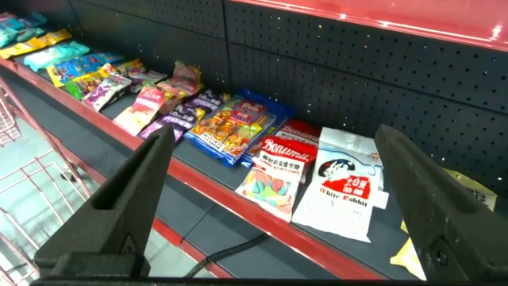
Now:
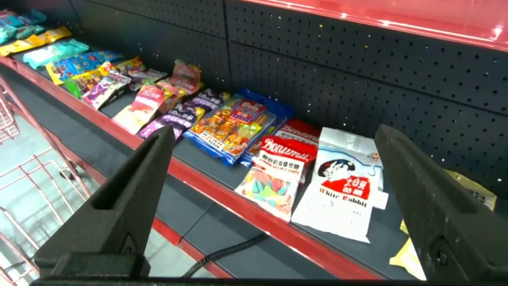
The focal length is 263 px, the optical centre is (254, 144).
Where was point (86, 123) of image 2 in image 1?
[86, 125]
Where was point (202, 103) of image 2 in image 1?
[202, 104]
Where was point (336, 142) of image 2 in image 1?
[336, 142]
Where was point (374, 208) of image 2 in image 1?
[374, 208]
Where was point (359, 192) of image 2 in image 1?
[360, 192]
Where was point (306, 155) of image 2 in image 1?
[306, 155]
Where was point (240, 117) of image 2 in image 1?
[241, 118]
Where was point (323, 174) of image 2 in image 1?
[323, 174]
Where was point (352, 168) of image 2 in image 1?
[352, 167]
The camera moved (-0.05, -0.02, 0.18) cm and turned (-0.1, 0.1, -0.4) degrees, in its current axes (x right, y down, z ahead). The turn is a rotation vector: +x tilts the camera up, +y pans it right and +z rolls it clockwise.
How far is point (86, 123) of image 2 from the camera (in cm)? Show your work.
Match in image 1: (86, 125)
Lens distortion: small
Corrected for the turn = (86, 125) rotated by (0.1, -0.1, 0.4) degrees = (85, 123)
Shift in x = 85 − 86 = -1 px, too small to triangulate
Depth by eye ≈ 131.8 cm
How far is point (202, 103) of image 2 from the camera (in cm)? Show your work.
Match in image 1: (202, 104)
Lens distortion: small
Corrected for the turn = (202, 104) rotated by (0.1, -0.1, 0.4) degrees = (202, 103)
Shift in x = 202 − 202 = 0 px, too small to triangulate
Depth by eye ≈ 74.9 cm
